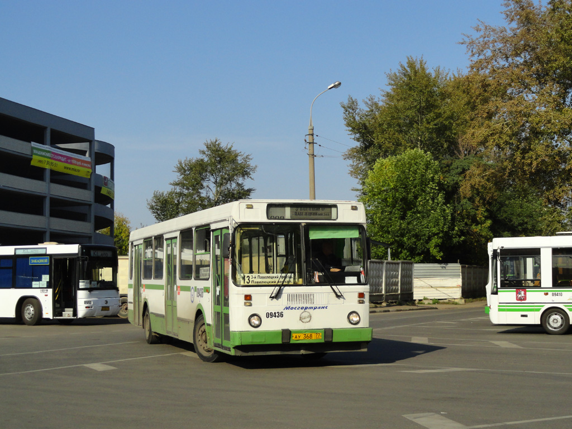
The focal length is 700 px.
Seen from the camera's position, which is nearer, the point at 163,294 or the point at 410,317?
the point at 163,294

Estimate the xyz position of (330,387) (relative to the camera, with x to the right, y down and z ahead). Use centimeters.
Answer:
(61, 235, 958)

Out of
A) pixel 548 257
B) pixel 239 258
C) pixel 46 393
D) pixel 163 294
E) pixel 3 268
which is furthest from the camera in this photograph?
pixel 3 268

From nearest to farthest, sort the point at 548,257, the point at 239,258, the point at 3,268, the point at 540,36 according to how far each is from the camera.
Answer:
the point at 239,258, the point at 548,257, the point at 3,268, the point at 540,36

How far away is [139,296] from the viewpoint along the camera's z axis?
58.2 feet

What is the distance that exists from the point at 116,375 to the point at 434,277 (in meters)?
34.0

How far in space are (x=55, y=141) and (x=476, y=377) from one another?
57406 millimetres

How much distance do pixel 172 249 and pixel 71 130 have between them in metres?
47.7

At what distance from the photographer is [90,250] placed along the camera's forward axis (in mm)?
24969

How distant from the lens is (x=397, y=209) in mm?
49969

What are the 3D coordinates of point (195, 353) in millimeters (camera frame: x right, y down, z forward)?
(-1881, 2876, 14586)

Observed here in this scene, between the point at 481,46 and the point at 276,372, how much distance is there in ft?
93.3

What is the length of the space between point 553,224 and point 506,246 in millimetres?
23673

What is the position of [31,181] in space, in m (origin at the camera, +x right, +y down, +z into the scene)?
(-19.37, -2.52, 53.47)

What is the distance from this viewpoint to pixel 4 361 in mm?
13445

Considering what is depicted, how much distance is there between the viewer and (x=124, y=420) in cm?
745

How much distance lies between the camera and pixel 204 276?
12.6 metres

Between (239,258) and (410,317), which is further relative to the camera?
(410,317)

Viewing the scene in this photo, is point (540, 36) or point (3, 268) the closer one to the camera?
point (3, 268)

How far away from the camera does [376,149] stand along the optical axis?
58281mm

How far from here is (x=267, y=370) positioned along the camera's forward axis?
1173cm

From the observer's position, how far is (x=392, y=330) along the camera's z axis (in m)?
21.0

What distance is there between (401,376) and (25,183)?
47624 mm
